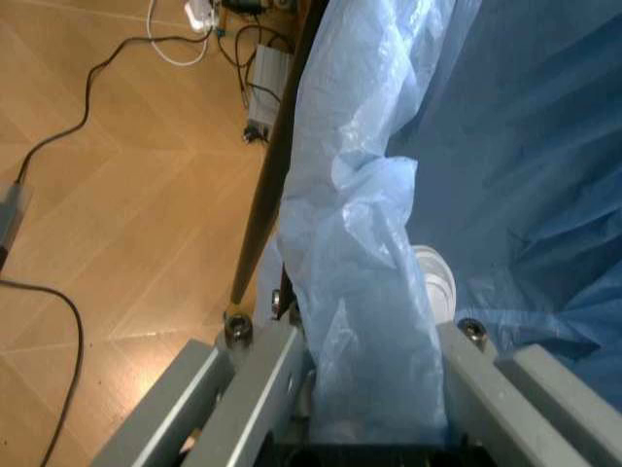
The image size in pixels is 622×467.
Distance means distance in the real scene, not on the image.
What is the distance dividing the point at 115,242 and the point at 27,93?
0.405 metres

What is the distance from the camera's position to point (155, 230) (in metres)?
0.819

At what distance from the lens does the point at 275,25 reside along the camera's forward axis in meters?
1.186

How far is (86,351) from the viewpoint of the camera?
0.689m

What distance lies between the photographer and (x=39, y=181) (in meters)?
0.772

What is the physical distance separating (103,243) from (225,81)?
53.5cm

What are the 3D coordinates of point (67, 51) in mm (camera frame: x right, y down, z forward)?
(-707, -401, 906)

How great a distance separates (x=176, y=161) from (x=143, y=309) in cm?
33.0

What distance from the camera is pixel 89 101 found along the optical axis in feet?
2.877

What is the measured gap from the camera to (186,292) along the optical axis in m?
0.792

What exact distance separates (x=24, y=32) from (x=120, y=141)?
0.368 metres

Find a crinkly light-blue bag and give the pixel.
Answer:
(388, 194)

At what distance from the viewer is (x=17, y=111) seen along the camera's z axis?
0.812m

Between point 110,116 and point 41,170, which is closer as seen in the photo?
point 41,170

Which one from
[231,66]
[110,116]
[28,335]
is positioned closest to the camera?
[28,335]

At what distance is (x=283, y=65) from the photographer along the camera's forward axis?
1.075 meters

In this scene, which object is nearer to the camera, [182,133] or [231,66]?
[182,133]

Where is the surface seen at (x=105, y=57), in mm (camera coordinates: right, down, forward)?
(-616, -399, 936)
